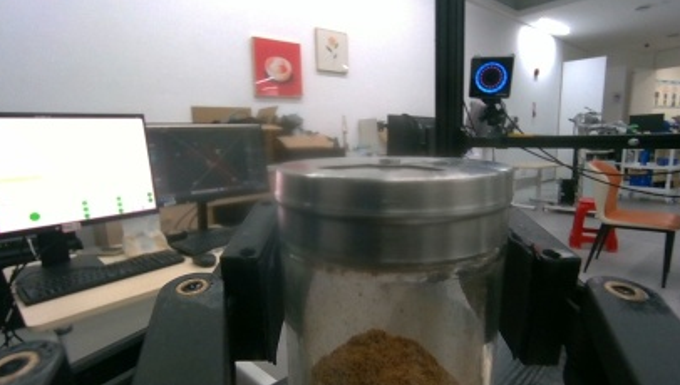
Give me the direct distance from the spot at pixel (613, 253) to the orange chair @ (630, 213). Roughly is fine.
56 cm
Is it the orange chair @ (630, 213) or the keyboard @ (97, 272) that's farther from the camera?
the orange chair
Looking at this photo, what's the depth of the jar @ (391, 272)? Roughly is fine.
6 cm
Now find how far the keyboard @ (97, 272) is from the jar @ (391, 272). Roughly is fine.
132 cm
